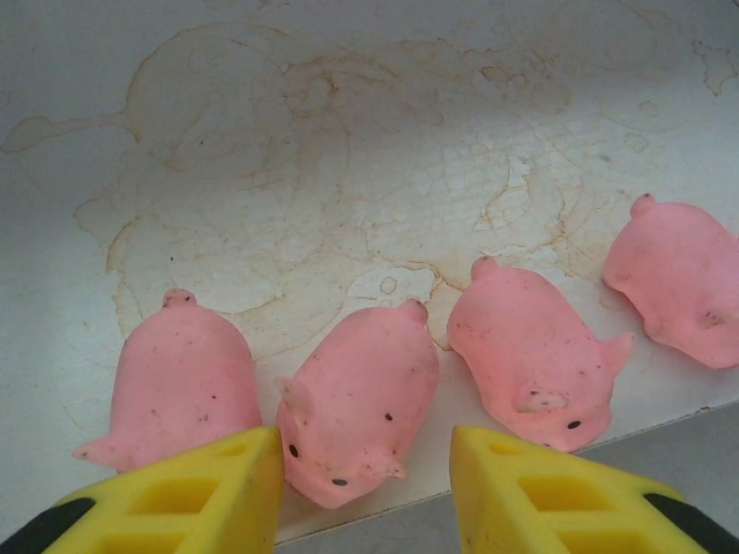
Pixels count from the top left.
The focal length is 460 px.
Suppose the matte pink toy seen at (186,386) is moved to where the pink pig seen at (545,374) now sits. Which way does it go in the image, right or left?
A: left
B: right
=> B
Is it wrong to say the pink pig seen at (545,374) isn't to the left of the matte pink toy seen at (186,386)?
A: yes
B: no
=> B
